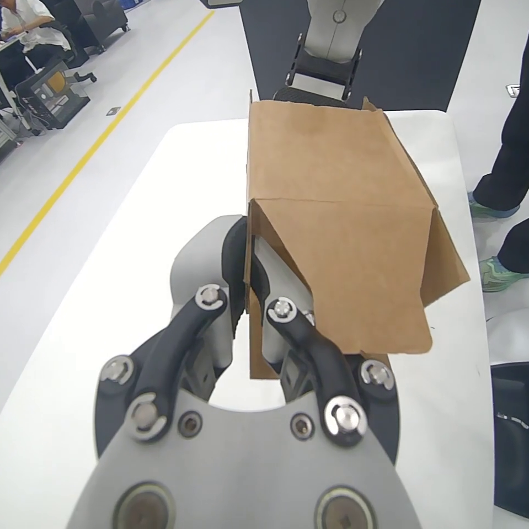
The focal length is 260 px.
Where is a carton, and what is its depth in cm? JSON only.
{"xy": [337, 213], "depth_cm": 11.3}
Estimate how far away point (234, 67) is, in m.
2.243
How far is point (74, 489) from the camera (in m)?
0.285
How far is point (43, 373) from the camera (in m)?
0.381
